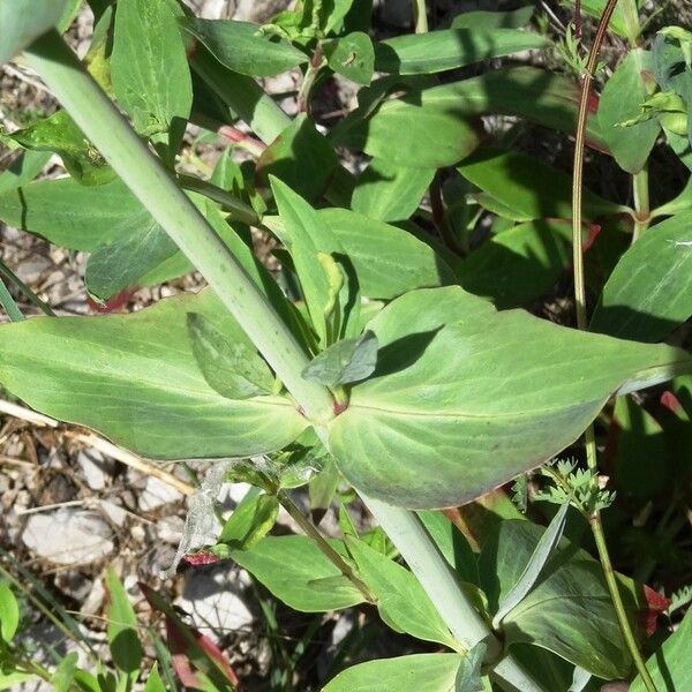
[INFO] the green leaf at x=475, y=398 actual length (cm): 8.1
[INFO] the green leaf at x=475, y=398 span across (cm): 4.5
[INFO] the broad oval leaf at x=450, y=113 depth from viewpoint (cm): 43.0
